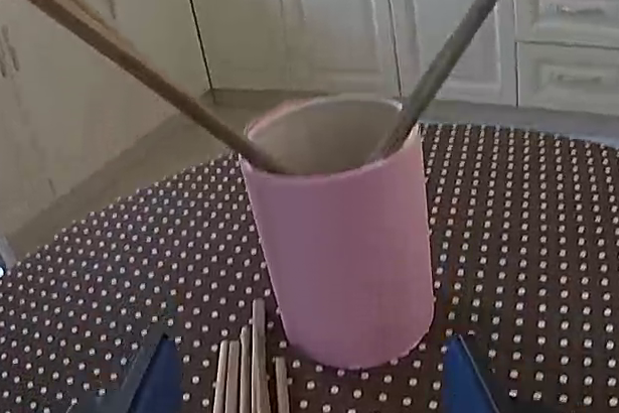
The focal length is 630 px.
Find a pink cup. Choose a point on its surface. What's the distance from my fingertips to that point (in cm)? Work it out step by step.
Where the fingertips would meet: at (314, 366), depth ≈ 12.9 cm
Pink cup: at (342, 228), depth ≈ 24.4 cm
Ahead = object depth − fingertip depth = 24.4 − 12.9 = 11.5 cm
Right of the fingertips ≈ 1.2 cm
Down from the fingertips ≈ -2.3 cm
Distance = √(ahead² + right² + down²) = √(11.5² + 1.2² + (-2.3)²) = 11.8 cm
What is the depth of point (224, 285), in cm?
35.6
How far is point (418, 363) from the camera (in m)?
0.28
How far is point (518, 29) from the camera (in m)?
1.71
